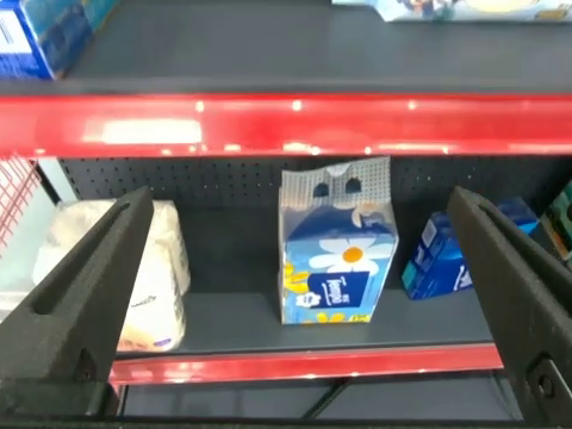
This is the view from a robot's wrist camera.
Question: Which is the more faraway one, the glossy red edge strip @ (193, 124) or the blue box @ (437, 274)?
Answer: The blue box

